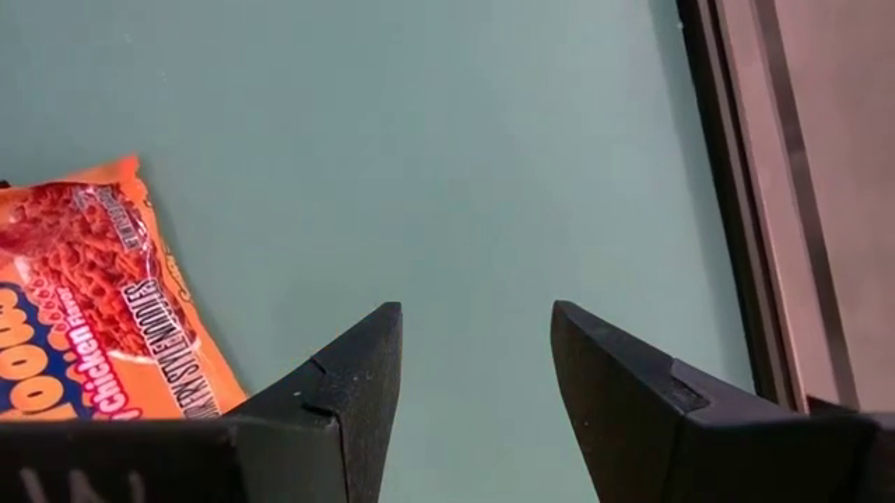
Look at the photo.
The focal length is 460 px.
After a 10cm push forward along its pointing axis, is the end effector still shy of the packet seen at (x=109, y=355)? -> no
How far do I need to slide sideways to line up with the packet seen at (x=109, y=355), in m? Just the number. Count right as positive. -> -0.15
